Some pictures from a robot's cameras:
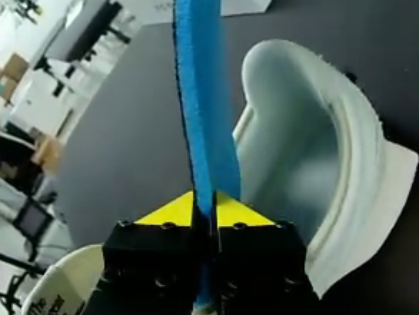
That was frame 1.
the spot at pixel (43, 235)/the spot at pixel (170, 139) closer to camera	the spot at pixel (170, 139)
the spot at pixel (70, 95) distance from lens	140.3 inches
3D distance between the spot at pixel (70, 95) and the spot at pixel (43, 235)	96.9 inches
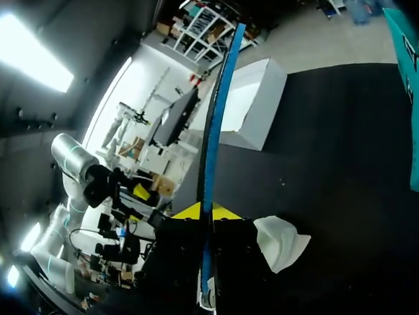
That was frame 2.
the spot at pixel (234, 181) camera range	17.9 inches
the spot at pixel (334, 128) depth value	9.6 inches
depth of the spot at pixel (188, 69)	170.4 inches
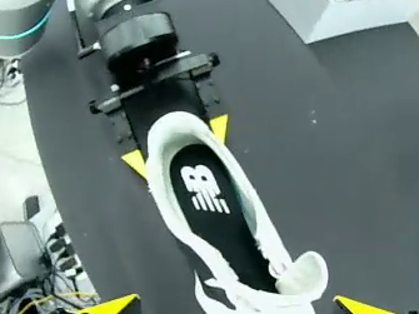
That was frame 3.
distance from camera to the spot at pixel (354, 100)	13.3 inches
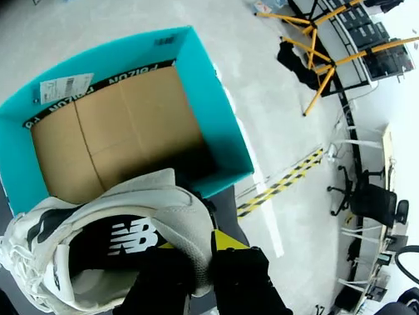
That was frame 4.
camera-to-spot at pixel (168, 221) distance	3.4 inches
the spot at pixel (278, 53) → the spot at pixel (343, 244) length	119.9 inches
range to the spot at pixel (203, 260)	3.0 inches
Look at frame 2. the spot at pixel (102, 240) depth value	139.8 inches
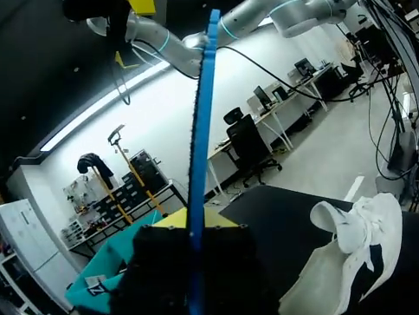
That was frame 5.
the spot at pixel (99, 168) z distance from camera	91.4 inches
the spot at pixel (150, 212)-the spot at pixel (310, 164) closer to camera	the spot at pixel (310, 164)
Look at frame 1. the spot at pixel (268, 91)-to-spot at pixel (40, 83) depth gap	116.7 inches
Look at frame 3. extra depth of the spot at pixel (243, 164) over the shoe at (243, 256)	2.3 inches
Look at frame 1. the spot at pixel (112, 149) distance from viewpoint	18.0 inches
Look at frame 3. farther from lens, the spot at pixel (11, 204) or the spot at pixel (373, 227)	the spot at pixel (11, 204)
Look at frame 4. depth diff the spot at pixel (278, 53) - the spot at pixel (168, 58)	48.8 inches
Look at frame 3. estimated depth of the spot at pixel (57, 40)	14.4 inches
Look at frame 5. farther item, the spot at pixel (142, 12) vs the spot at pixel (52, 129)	the spot at pixel (52, 129)
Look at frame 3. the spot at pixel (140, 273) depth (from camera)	11.2 inches
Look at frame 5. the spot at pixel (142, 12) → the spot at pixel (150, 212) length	132.0 inches
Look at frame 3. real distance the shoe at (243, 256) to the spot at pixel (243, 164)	4.3 inches
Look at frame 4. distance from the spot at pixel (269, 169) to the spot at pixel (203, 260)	58.0 inches
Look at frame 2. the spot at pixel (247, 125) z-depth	14.8 inches
